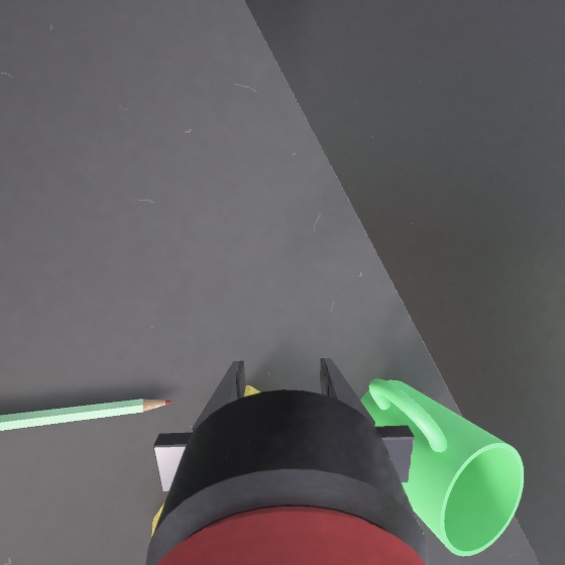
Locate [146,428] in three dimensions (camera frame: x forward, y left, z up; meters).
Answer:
(0.185, 0.088, -0.095)

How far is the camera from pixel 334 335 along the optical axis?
0.743 ft

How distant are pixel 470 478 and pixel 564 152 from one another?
1985 millimetres

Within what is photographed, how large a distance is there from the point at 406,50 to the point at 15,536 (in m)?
1.508

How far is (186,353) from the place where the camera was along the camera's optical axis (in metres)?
0.188

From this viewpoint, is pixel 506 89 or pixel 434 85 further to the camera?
pixel 506 89

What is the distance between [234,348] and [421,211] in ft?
3.970

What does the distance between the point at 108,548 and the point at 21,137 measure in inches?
9.90

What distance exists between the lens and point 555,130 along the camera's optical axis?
4.659ft

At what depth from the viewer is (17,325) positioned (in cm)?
15.6

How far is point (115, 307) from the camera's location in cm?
17.1

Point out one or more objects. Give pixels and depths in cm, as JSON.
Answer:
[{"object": "mug", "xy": [442, 462], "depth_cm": 16.9}, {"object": "pencil", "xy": [78, 413], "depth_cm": 16.3}]

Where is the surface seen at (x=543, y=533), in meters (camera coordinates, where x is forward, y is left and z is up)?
(1.791, -1.640, -1.576)

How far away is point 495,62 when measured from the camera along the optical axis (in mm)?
1238

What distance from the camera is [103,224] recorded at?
16.5 cm

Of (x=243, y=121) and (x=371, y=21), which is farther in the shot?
(x=371, y=21)

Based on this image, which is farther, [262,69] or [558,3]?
[558,3]

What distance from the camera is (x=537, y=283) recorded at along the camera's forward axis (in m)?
1.501
